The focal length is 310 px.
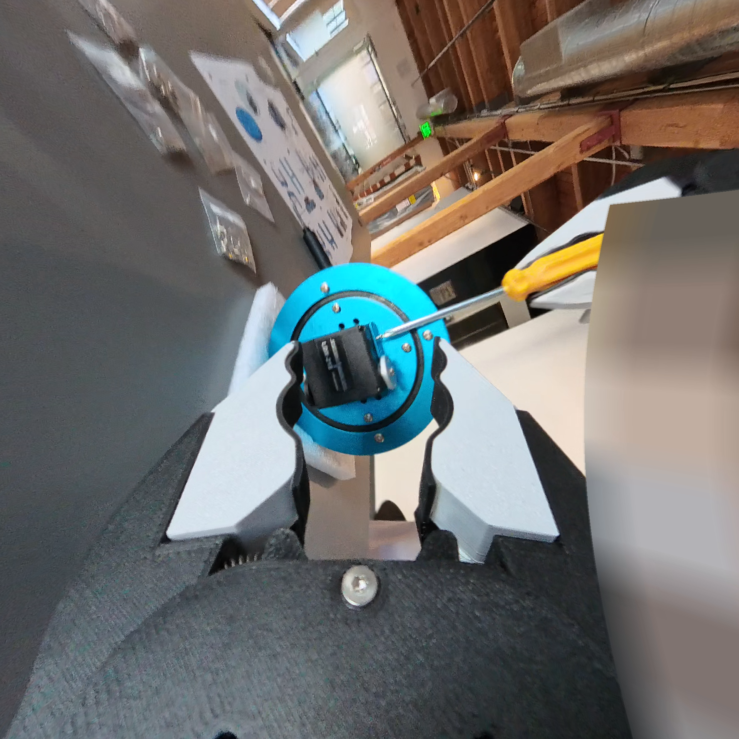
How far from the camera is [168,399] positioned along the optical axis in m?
0.14

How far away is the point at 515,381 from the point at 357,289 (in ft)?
9.65

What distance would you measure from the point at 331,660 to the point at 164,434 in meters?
0.12

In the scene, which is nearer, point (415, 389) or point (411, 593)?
point (411, 593)

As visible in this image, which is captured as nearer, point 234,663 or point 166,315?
point 234,663

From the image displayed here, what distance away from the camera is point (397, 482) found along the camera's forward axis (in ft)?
8.90

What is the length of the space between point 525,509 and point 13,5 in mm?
309

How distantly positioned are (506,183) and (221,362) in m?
3.00

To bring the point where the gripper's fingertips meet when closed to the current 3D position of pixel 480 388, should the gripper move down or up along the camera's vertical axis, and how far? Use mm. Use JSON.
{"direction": "down", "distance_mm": 21}

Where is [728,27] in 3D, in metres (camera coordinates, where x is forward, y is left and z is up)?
(1.263, -1.463, 1.394)

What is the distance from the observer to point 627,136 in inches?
87.03

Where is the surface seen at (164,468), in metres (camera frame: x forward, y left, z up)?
(0.075, 0.049, -0.024)

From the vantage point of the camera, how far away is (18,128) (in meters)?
0.13

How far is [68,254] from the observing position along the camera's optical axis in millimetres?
129

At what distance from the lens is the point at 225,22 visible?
49.0 centimetres

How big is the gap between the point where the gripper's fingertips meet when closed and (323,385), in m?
0.04

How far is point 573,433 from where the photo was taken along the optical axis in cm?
222.4

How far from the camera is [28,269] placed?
11.3 centimetres

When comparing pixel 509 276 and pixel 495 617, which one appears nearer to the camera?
pixel 495 617

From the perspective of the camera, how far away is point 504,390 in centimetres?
278.7

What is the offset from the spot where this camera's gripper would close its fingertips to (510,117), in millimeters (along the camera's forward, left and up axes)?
(3835, -1810, 3230)

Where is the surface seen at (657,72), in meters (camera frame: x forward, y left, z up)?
(2.111, -1.958, 2.019)

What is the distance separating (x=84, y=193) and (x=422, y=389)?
196 mm

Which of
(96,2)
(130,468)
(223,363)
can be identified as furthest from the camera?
(96,2)

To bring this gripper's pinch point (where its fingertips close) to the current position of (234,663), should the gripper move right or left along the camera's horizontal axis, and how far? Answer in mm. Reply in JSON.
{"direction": "left", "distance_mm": 18}

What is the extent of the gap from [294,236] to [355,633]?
0.40 m

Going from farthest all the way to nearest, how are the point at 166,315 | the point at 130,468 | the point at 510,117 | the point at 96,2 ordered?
1. the point at 510,117
2. the point at 96,2
3. the point at 166,315
4. the point at 130,468
